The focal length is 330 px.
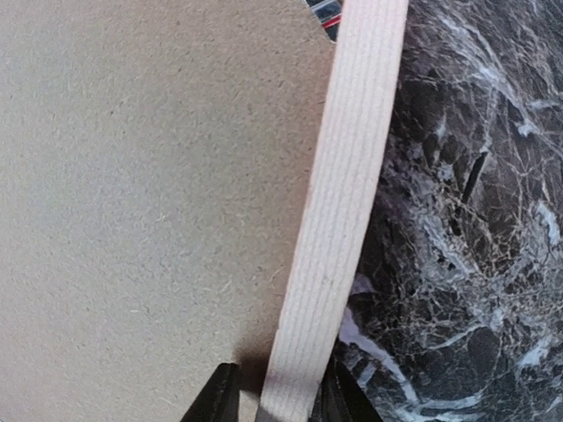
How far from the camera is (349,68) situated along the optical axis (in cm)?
7.2

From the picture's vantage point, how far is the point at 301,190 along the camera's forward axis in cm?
8.6

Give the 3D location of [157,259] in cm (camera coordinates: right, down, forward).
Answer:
(-3.9, 1.5, 9.8)

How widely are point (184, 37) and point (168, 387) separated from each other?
0.392 ft

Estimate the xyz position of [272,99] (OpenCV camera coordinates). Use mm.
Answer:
(-2, -30, 85)

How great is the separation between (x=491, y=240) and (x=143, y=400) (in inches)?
5.44

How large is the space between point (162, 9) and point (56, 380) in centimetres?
17.0

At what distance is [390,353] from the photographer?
0.10 m

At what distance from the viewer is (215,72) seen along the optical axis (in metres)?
0.09

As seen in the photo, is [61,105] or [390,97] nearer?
[390,97]

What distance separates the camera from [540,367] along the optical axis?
83 mm

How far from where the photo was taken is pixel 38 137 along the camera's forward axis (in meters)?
0.11

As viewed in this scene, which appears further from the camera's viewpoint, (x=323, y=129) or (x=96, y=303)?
(x=96, y=303)

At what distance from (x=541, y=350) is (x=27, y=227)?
0.21 metres

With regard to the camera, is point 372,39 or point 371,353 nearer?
point 372,39

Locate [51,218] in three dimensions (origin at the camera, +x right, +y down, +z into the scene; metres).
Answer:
(-0.091, 0.003, 0.108)

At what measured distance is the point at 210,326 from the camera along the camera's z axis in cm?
9.7

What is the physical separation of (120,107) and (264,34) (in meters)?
0.05

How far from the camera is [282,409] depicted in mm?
84

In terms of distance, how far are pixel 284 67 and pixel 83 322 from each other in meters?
0.12

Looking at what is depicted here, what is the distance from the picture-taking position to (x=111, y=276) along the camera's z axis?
0.10 meters
